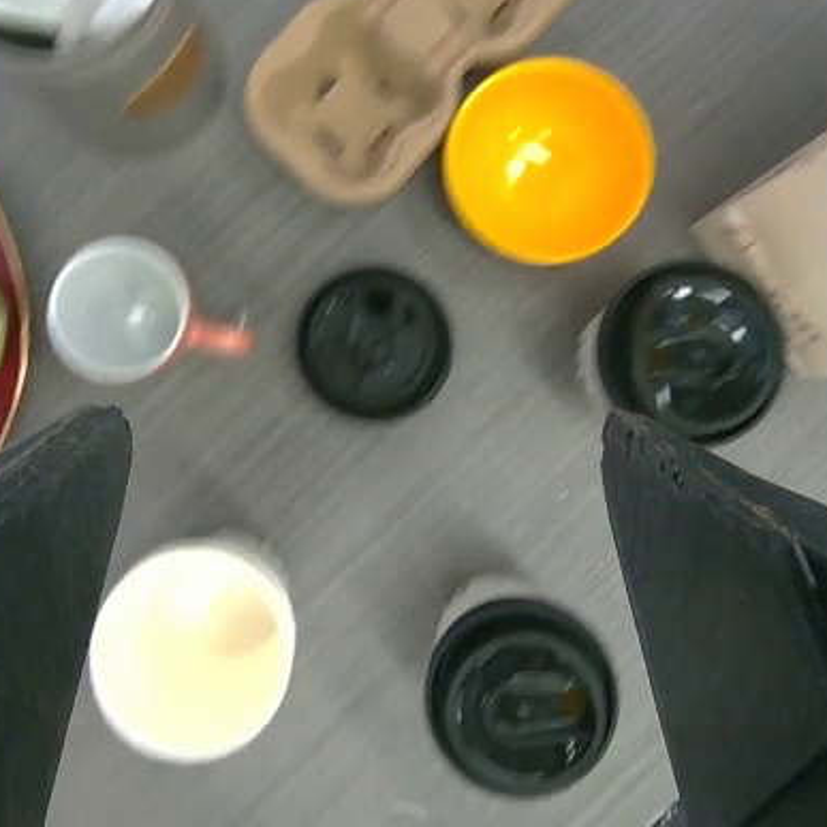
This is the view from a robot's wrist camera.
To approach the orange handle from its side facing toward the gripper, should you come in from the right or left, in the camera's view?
right
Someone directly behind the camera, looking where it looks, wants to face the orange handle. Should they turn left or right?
left
